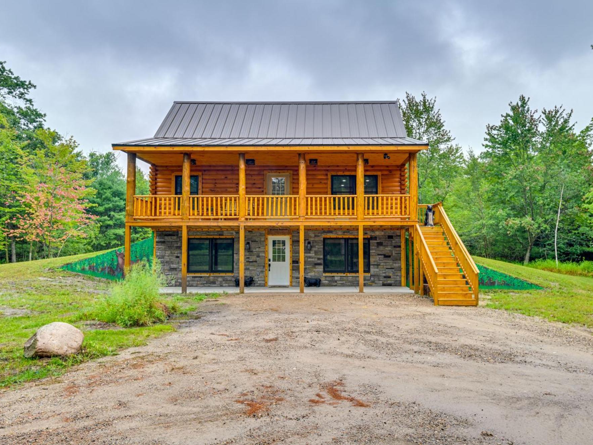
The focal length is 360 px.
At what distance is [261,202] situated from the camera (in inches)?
523

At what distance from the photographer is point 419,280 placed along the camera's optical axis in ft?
43.3

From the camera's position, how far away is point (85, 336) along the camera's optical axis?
6.34 meters

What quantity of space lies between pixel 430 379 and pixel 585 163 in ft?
86.7

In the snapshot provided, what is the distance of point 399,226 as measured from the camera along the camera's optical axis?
13.9 m

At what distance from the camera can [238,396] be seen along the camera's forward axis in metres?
3.91

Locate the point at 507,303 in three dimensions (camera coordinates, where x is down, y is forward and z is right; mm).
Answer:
(2369, 10946, 6158)

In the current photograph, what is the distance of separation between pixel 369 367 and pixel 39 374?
428cm

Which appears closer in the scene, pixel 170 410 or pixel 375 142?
pixel 170 410

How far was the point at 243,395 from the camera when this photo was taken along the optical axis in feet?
12.9

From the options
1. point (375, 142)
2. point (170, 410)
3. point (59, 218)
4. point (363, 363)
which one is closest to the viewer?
point (170, 410)

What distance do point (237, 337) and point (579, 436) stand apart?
488 cm

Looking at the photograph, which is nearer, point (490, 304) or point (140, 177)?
point (490, 304)

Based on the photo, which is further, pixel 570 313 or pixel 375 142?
pixel 375 142

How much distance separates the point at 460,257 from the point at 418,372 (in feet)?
25.0

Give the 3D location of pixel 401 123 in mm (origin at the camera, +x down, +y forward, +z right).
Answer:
(-4215, 15645, 4417)

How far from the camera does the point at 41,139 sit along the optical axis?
2235cm

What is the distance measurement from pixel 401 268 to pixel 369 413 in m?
11.8

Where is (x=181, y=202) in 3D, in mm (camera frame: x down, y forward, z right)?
(-729, 12822, -4092)

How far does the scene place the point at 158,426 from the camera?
3215 mm

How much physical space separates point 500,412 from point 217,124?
14290 mm

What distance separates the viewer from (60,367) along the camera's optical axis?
191 inches

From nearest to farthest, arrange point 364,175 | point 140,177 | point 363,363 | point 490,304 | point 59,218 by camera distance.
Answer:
1. point 363,363
2. point 490,304
3. point 364,175
4. point 59,218
5. point 140,177
